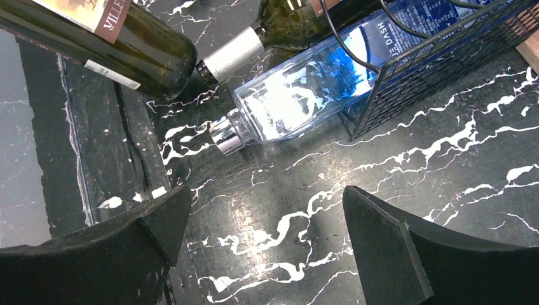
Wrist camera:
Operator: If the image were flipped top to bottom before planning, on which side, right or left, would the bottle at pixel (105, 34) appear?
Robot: left
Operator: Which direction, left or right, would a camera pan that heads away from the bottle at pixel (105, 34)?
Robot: right
